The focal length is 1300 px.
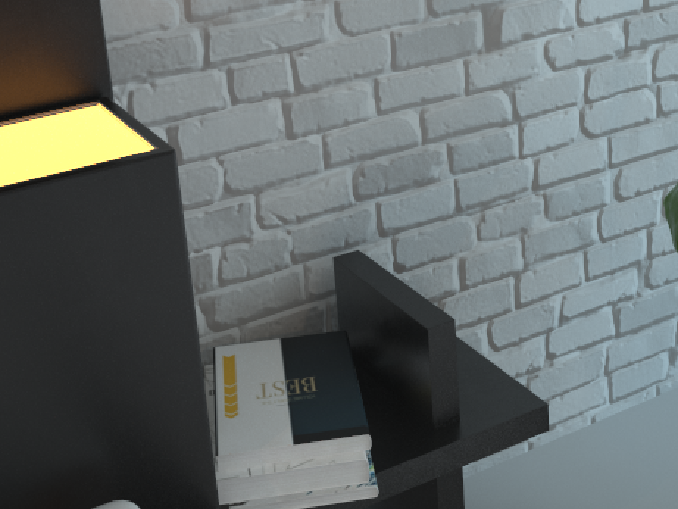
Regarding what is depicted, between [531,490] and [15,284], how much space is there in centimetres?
103

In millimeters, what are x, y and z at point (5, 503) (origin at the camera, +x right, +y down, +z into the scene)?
(-331, 245, 1371)

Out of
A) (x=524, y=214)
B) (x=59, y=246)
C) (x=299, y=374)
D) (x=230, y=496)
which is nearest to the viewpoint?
(x=59, y=246)

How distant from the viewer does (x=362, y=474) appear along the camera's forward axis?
1550 mm

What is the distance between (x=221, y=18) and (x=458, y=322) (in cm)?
63

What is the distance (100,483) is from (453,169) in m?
0.71

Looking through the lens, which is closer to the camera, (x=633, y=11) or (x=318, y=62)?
(x=318, y=62)

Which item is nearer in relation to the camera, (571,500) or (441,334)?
(441,334)

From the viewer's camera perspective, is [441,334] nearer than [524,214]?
Yes

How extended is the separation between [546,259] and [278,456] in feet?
2.13

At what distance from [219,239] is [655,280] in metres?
0.80

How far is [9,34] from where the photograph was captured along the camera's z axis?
142 cm

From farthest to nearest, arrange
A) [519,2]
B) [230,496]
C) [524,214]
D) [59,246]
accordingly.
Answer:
[524,214]
[519,2]
[230,496]
[59,246]

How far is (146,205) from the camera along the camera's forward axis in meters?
1.32

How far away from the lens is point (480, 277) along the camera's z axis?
1.96 metres

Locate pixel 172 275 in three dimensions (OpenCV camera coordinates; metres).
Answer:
(-0.17, 0.02, 1.37)

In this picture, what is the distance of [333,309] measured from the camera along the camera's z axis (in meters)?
1.85

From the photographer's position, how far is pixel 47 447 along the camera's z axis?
4.50 ft

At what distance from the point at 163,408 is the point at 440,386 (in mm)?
382

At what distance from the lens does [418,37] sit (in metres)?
1.76

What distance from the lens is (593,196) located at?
2.02 m

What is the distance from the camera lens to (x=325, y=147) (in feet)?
5.75

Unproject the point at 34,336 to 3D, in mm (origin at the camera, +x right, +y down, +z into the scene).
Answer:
(-296, 77, 1319)
